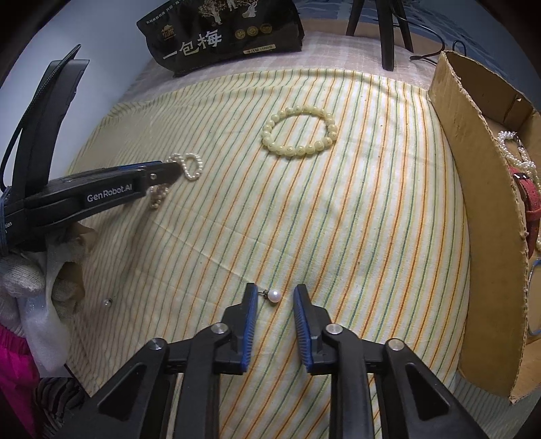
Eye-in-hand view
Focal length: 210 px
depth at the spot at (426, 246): 10.6 cm.
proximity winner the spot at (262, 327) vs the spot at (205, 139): The spot at (262, 327).
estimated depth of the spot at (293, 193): 13.9 cm.
